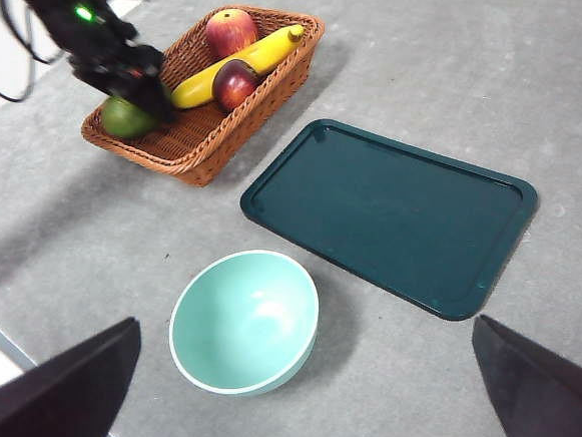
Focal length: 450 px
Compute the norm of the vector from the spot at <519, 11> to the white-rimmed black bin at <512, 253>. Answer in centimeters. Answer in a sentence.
No white-rimmed black bin in view, so I can't say.
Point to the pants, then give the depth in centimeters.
I'd need a view that shows the pants, and this one doesn't.
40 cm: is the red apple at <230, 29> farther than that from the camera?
Yes
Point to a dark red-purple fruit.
<236, 82>
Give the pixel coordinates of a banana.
<271, 51>
